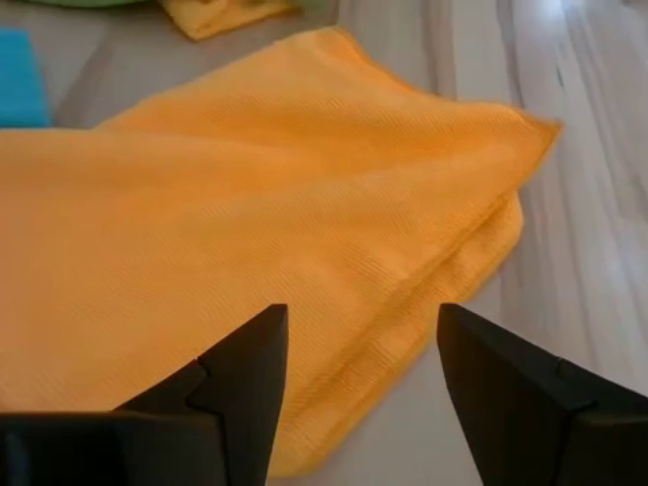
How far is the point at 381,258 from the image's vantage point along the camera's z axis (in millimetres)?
215

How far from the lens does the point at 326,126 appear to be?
0.241m

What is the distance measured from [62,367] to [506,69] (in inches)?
13.77

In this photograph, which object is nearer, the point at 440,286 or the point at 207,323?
the point at 207,323

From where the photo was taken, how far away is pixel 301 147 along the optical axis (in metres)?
0.239

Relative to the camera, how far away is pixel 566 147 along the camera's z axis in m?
0.307

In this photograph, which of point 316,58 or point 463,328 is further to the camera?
point 316,58

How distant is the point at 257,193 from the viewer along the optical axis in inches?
8.57

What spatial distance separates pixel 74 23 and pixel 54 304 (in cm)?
19.3

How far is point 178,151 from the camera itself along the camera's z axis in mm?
212

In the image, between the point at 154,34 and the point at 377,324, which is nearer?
the point at 377,324

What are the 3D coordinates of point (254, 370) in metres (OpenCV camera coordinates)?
(-0.011, 0.021, 0.073)

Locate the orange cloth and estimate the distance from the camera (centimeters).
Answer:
(212,203), 20.9 centimeters

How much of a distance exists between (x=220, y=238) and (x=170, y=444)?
16.4 cm

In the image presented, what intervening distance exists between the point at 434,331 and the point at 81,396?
0.151m

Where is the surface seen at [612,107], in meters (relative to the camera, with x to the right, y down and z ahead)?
(0.230, -0.108, 0.344)

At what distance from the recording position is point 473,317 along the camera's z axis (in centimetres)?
9.6

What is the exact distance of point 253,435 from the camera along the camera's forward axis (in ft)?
0.240
